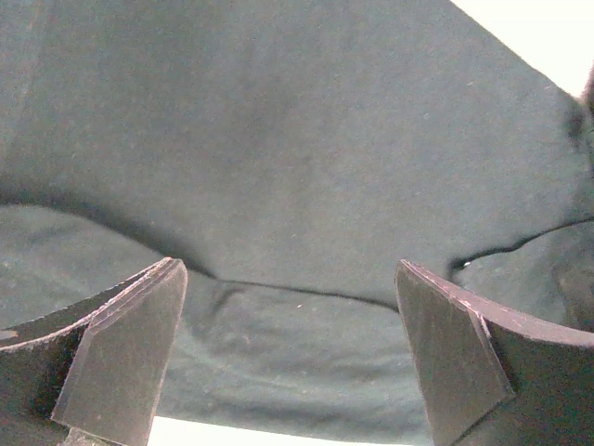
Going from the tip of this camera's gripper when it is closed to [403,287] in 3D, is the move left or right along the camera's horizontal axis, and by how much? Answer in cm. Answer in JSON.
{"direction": "right", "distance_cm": 4.4}

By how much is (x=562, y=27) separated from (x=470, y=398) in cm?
31.2

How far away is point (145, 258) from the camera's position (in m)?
0.236

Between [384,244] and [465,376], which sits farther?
[384,244]

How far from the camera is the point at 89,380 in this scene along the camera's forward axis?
0.081 metres

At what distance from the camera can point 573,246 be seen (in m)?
0.346

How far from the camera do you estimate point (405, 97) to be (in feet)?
0.841

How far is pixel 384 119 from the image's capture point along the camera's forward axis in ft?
0.842

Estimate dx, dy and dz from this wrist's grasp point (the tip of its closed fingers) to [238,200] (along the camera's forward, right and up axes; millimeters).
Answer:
(94, -36, 35)

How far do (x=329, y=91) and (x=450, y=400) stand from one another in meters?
0.197

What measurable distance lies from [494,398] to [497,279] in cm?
28.6

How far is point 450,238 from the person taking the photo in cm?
30.2

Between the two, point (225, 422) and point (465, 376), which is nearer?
point (465, 376)

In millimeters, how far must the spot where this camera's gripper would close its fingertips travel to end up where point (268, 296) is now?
127

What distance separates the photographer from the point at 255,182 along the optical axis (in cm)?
24.3

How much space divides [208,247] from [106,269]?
0.213 feet

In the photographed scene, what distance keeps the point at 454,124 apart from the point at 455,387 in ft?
0.739

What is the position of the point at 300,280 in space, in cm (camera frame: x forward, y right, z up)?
(27.4, 0.2, -4.1)

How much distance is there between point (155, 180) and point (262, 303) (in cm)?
11.5

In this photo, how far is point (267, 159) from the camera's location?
0.241 m

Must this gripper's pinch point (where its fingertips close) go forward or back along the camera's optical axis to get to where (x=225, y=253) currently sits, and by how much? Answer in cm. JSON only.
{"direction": "forward", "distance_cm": 10.1}

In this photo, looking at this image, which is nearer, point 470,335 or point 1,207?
point 470,335

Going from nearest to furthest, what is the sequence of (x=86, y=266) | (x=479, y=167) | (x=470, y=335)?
(x=470, y=335) → (x=86, y=266) → (x=479, y=167)

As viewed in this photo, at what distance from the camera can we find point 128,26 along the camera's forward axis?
7.88 inches

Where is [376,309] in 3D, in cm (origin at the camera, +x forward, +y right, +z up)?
(30.1, 6.5, -7.0)

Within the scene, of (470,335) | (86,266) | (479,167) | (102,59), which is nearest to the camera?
(470,335)

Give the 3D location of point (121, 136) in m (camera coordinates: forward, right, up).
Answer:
(0.213, -0.104, 0.052)
